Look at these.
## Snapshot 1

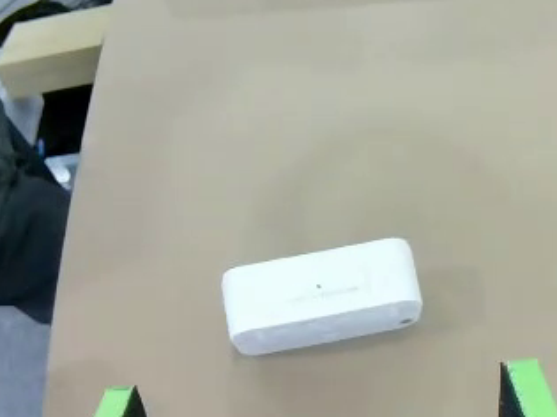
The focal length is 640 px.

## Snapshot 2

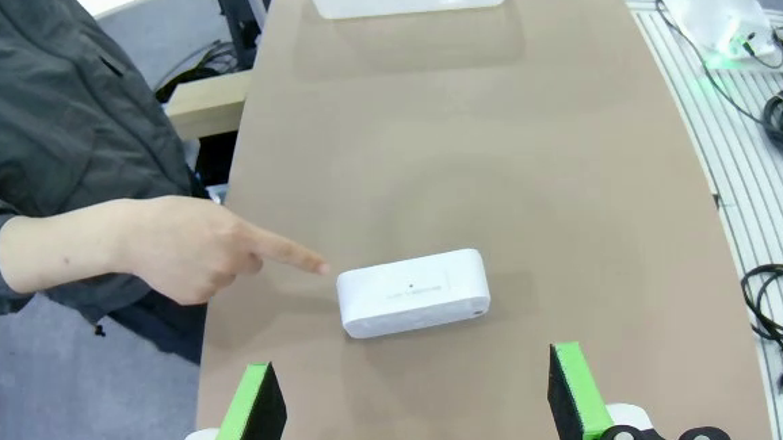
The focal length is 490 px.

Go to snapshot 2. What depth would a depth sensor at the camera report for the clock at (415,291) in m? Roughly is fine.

Depth: 0.43 m.

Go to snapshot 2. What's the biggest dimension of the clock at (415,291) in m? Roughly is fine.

I'd guess 0.13 m.

